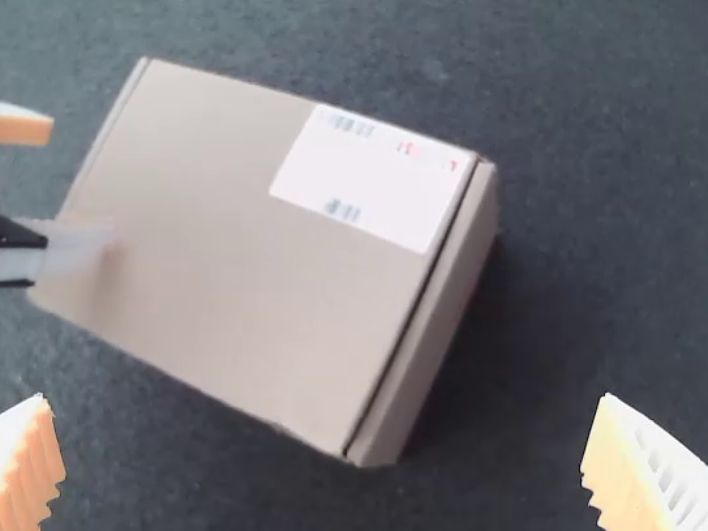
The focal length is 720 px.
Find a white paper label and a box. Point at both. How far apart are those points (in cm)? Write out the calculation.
White paper label: at (385, 180), depth ≈ 27.1 cm
Box: at (292, 269), depth ≈ 27.4 cm
Difference in the image plane ≈ 4.9 cm
Depth difference = 27.4 − 27.1 = 0.3 cm
Straight-line distance = √(difference in the image plane² + depth difference²) = √(4.9² + 0.3²) = 4.9 cm
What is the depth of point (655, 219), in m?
0.330
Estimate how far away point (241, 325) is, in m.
0.276
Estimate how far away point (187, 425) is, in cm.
37.1
